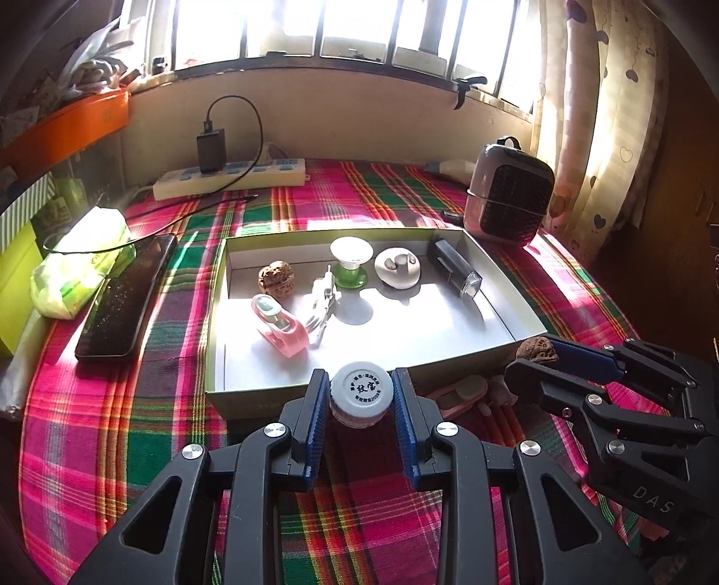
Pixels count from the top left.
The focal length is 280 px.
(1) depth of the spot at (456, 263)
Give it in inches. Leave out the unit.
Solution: 9.6
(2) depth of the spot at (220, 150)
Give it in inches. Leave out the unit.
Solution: 13.6
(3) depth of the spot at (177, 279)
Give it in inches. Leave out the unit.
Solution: 8.7
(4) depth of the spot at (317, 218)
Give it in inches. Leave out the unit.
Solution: 12.5
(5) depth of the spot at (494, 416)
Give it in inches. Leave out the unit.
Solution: 6.7
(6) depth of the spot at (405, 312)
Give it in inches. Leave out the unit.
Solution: 9.0
